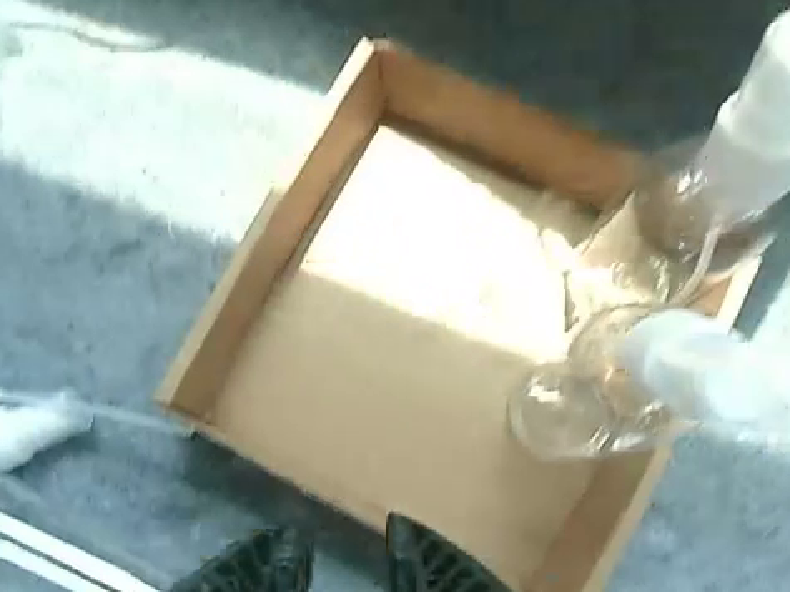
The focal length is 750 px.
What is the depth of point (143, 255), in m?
0.287
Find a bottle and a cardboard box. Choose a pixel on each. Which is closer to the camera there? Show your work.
Bottle: pixel (679, 233), depth ≈ 21.0 cm
Cardboard box: pixel (386, 300), depth ≈ 28.3 cm
Depths: 21.0 < 28.3
Closer: bottle
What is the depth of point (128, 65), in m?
0.300
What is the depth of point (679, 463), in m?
0.274
